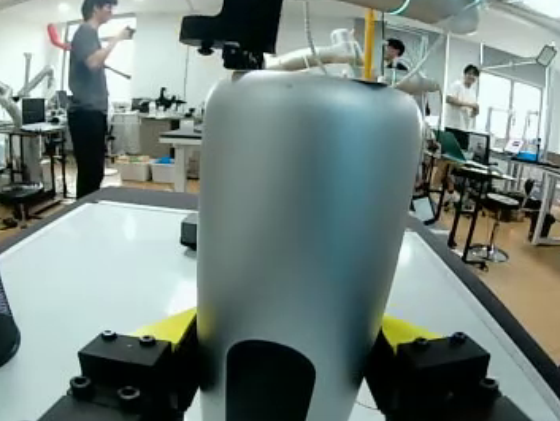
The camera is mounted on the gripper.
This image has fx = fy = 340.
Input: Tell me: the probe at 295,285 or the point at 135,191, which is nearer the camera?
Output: The probe at 295,285 is closer to the camera.
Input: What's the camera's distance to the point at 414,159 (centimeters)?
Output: The point at 414,159 sits about 7.8cm away.
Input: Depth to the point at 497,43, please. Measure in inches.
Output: I'd estimate 165.5in.
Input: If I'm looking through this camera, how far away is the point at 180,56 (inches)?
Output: Around 188.5in.
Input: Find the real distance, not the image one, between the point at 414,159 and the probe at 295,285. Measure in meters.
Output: I get 0.042m.
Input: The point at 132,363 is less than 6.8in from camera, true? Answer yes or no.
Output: yes
